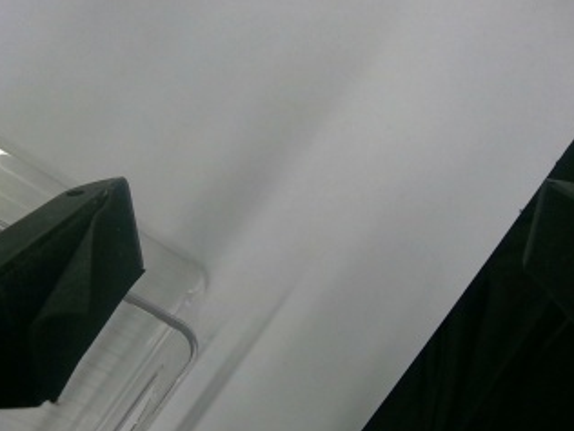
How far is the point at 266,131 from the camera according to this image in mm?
213

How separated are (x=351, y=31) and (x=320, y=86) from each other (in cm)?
4.1

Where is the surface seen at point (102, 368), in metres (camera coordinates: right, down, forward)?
(-0.083, 0.069, 0.184)

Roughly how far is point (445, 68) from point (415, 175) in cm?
7.7

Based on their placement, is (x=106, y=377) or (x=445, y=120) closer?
(x=106, y=377)

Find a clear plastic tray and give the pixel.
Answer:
(157, 317)

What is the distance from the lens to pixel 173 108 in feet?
0.660

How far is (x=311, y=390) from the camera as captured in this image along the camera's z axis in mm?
210

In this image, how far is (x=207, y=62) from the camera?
20.7cm

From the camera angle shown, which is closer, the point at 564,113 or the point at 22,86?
the point at 22,86

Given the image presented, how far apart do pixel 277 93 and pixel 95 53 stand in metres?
0.089

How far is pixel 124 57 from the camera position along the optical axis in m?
0.196

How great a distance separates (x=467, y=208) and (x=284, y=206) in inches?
4.81

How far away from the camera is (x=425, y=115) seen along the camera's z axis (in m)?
0.243

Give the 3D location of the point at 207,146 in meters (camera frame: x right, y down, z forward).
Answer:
(-0.040, -0.035, 0.204)

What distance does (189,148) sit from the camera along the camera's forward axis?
202 mm

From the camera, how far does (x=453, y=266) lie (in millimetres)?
241
